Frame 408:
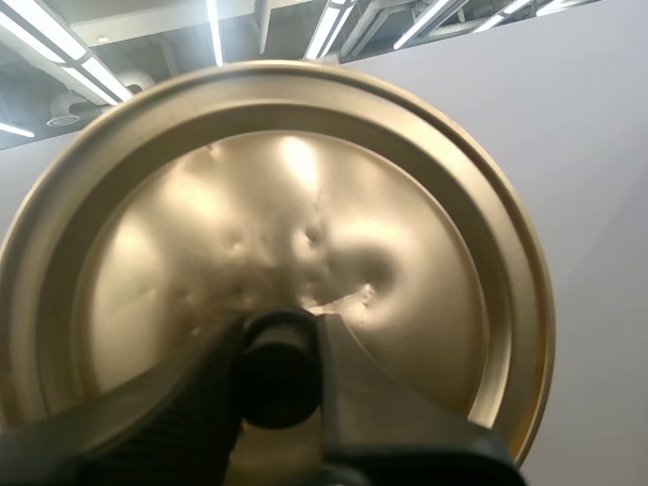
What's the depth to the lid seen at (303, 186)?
5.8 inches

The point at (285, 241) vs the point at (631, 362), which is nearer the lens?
the point at (285, 241)

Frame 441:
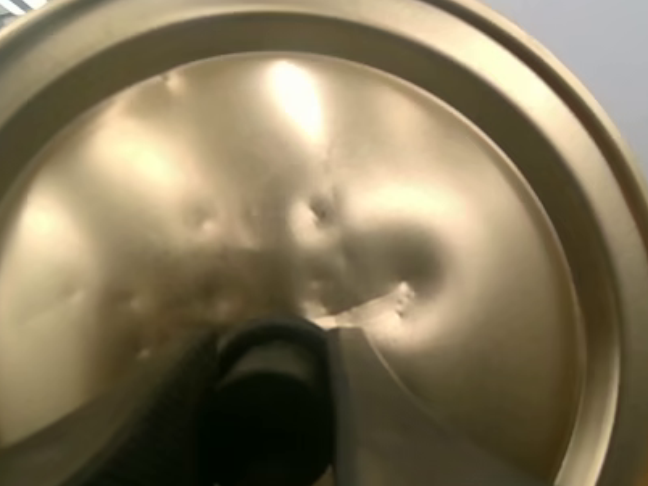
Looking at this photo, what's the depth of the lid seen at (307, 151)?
6.4 inches

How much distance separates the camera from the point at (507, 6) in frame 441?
19.9 inches

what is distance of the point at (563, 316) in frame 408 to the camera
23.1 inches

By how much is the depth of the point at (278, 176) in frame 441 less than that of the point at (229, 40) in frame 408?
174.8 inches

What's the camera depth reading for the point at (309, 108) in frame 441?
6.4 inches

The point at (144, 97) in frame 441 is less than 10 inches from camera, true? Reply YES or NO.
YES

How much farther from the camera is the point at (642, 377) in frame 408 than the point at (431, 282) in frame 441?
18.1 inches

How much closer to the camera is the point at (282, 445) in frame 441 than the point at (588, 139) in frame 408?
17.5 inches

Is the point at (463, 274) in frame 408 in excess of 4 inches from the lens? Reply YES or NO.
YES

